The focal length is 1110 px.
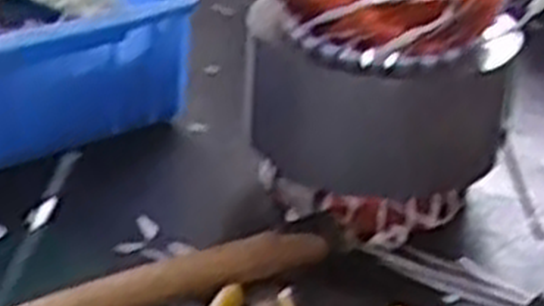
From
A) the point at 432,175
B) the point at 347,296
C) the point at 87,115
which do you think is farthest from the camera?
the point at 87,115

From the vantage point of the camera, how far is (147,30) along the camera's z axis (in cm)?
71.0

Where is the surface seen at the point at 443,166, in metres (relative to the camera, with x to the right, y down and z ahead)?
(0.099, 0.008, 0.636)

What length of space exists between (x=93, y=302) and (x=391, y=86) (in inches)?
7.63

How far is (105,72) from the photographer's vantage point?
0.699 meters

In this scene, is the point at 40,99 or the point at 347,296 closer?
the point at 347,296

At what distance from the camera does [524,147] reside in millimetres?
788

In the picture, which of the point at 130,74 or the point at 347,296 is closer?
the point at 347,296

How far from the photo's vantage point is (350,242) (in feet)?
1.972

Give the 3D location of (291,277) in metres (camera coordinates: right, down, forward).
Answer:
(0.010, 0.065, 0.575)

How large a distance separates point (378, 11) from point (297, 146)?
91 millimetres

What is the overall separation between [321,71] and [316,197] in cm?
7.8

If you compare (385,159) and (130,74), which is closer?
(385,159)

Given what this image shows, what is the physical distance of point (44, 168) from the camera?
671 mm

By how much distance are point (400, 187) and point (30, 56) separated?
0.230 metres

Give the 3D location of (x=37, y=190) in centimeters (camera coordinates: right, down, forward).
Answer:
(-13.7, 2.2, 65.3)

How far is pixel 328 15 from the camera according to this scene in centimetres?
60.7

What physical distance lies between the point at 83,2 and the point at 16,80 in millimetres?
117

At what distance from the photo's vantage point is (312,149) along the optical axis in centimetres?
63.4

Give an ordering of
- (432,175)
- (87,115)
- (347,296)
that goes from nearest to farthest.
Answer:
(347,296), (432,175), (87,115)

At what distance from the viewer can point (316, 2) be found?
612 mm

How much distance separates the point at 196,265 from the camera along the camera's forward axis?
0.557 metres

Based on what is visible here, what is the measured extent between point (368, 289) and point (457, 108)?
0.393 ft
